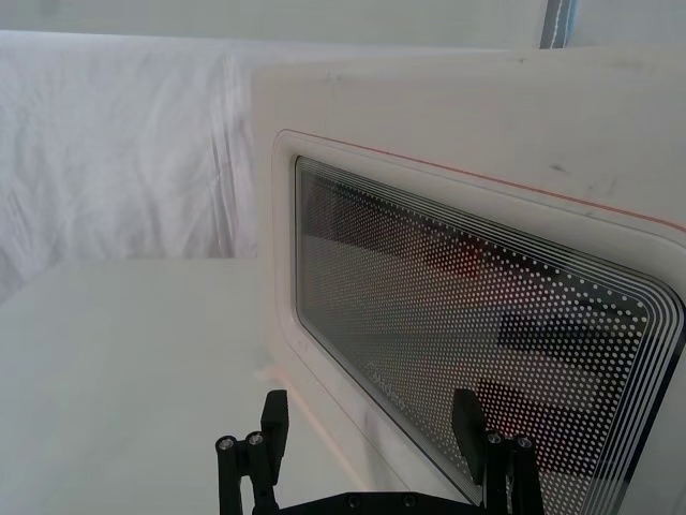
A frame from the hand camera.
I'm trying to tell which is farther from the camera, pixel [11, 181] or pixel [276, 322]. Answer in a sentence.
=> The more distant is pixel [11, 181].
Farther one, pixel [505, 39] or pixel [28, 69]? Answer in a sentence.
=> I'd go with pixel [505, 39].
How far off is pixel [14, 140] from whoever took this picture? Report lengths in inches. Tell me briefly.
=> Close to 24.0 in.
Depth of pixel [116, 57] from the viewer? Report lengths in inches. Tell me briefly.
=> Looks like 22.9 in.
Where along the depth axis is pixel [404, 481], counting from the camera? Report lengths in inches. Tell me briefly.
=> Maybe 9.0 in.
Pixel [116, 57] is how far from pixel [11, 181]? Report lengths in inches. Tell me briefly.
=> Around 9.8 in, point to point.
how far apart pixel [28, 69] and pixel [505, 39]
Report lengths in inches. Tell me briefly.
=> 32.3 in or so.
